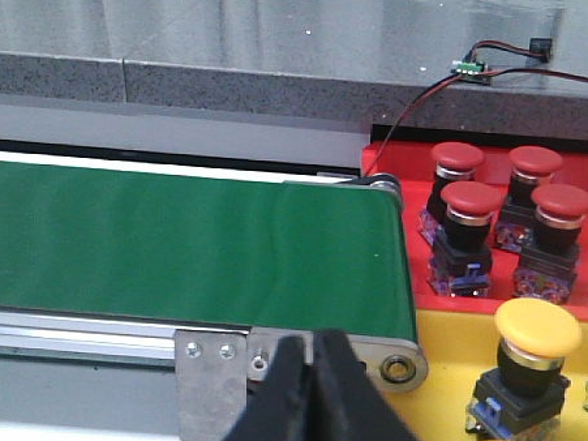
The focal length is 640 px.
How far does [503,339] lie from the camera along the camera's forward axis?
0.29m

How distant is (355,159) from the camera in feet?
1.96

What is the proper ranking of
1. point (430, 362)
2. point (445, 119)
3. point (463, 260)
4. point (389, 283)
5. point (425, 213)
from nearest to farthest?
point (389, 283)
point (430, 362)
point (463, 260)
point (425, 213)
point (445, 119)

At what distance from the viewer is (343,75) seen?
560mm

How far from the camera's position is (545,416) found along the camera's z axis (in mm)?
307

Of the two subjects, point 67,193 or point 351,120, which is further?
point 351,120

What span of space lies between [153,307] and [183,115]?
1.032ft

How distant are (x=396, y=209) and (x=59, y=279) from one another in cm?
20.0

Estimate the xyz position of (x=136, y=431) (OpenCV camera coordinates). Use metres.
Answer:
(-0.079, 0.106, 0.328)

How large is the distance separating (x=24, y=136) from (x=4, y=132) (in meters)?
0.02

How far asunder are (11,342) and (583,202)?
1.081 feet

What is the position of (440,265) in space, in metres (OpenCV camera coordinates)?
(0.098, 0.030, 0.429)

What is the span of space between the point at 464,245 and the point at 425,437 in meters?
0.13

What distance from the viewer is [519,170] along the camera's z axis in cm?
45.6

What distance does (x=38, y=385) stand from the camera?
1.157ft

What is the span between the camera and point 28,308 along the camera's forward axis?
0.30 m

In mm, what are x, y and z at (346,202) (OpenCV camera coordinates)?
(33, -11, 401)

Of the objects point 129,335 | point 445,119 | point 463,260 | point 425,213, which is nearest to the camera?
point 129,335

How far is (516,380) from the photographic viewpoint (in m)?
0.30

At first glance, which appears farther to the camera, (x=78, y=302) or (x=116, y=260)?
(x=116, y=260)

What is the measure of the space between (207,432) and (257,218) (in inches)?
4.84

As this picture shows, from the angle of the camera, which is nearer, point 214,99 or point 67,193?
point 67,193

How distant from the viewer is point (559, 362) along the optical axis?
28.7 cm
